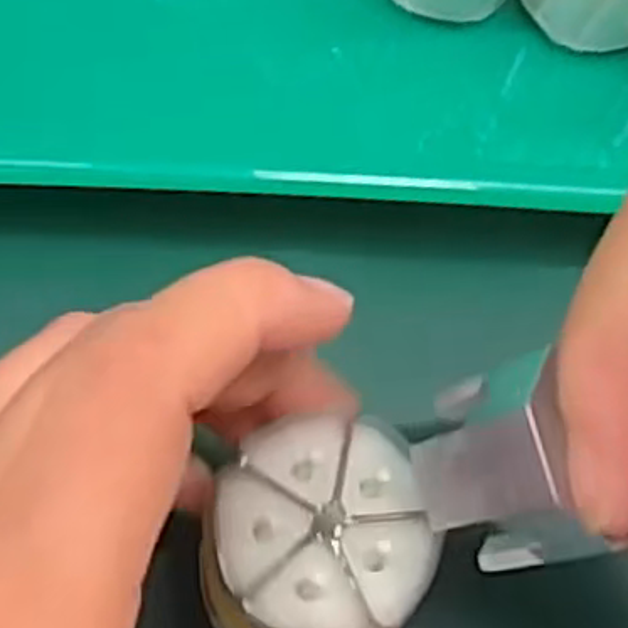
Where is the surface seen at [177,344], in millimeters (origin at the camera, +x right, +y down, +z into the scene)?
(-19, 4, 150)

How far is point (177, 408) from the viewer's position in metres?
0.148

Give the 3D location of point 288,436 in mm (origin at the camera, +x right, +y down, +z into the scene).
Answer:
(-5, 22, 190)

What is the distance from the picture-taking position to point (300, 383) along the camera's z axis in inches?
7.53

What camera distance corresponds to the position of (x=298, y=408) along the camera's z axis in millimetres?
191

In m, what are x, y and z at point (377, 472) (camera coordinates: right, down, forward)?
(0.011, 0.028, 0.192)

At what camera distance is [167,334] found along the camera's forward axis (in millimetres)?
150

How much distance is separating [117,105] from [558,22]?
0.149 metres

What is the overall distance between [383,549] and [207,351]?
0.058m

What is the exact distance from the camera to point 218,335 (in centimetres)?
15.4

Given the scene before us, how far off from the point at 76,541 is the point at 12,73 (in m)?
0.235

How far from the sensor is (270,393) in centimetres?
18.8

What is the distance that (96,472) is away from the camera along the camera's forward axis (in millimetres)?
141

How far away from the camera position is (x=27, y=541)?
0.138 meters

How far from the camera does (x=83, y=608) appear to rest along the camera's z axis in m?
0.139
